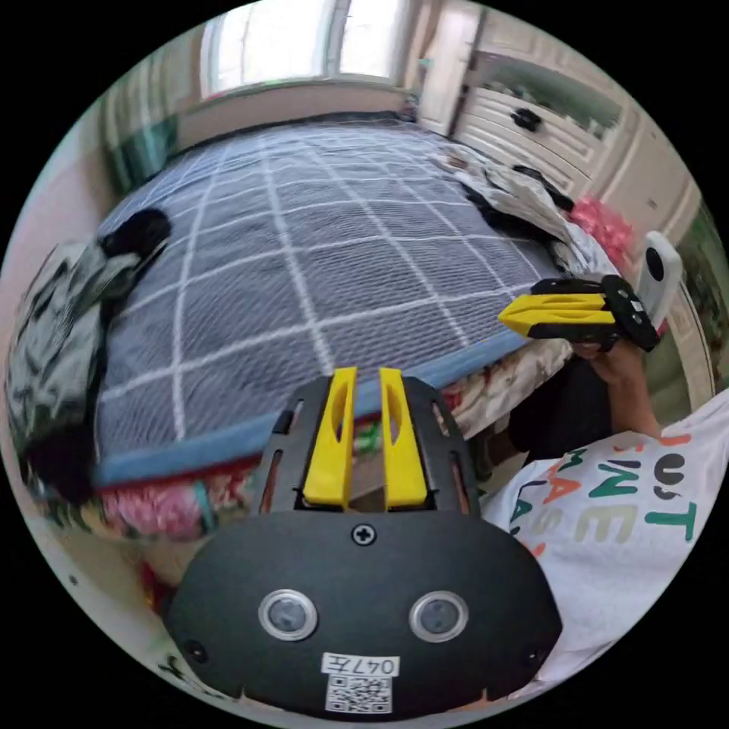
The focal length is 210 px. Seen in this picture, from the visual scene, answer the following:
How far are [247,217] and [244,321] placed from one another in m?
0.245

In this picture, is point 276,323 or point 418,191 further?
point 418,191

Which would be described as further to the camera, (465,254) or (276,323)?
(465,254)

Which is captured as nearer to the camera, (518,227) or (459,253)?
(459,253)

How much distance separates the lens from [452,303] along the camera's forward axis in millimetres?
254

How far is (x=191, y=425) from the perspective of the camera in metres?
0.154

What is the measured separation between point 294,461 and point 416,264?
293 mm

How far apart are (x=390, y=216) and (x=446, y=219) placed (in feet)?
0.412

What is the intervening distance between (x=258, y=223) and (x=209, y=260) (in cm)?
10.7

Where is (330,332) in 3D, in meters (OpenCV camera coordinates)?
(-0.036, -0.037, 0.210)

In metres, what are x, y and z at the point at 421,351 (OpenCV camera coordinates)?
(0.055, -0.019, 0.213)

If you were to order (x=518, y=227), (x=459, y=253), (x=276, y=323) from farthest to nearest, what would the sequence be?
(x=518, y=227) > (x=459, y=253) > (x=276, y=323)

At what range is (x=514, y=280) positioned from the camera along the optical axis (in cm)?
30.8

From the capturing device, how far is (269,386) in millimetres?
178

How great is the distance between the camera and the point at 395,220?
324 millimetres

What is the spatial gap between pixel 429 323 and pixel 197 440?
261 mm

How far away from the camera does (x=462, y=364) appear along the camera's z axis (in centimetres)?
21.5

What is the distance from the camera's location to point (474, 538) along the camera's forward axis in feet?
0.142

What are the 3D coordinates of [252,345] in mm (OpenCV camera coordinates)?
(-114, -24, 194)

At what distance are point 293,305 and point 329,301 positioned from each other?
4.1cm

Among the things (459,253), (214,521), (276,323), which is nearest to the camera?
(214,521)

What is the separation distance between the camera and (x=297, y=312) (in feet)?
0.711

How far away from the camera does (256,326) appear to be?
20.3 cm
